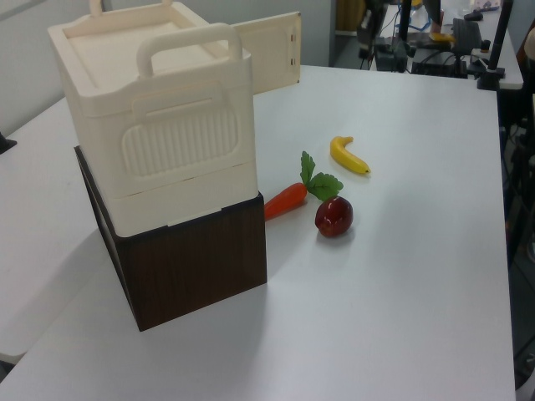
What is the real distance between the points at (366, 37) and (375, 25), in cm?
3.4
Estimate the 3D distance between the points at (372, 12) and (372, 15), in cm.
0.6
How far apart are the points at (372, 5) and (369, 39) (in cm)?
6.9
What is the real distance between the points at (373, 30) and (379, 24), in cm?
2.4
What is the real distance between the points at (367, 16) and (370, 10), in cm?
1.3
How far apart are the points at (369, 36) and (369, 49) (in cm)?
5.7
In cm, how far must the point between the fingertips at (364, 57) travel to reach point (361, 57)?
0.8
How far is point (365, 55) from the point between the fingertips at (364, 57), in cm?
1.9
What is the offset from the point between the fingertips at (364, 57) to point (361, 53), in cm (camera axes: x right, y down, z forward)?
-0.9, -0.2, -1.7
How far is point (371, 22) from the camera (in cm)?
101.4
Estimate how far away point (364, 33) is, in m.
1.014
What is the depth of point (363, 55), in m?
1.087
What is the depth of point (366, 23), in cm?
100.2
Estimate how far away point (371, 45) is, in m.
1.077
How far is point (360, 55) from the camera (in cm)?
109.0
